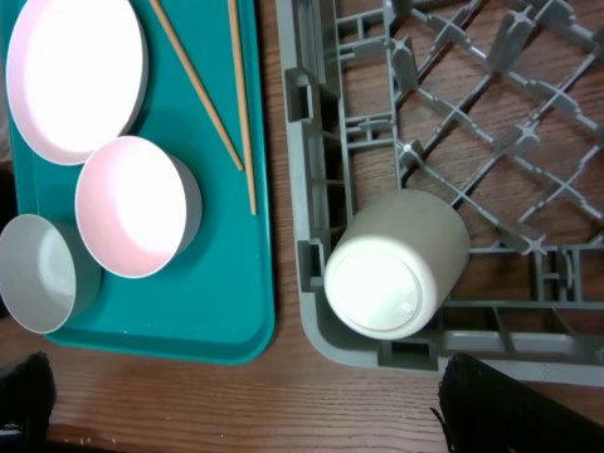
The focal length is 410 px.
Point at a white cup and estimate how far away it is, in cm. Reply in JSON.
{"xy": [398, 257], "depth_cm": 19.4}
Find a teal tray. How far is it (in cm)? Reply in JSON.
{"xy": [191, 313], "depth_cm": 38.3}
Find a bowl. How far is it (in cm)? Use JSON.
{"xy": [139, 196], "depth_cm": 38.6}
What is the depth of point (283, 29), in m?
0.223
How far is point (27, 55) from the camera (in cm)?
43.1
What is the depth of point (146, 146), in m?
0.340
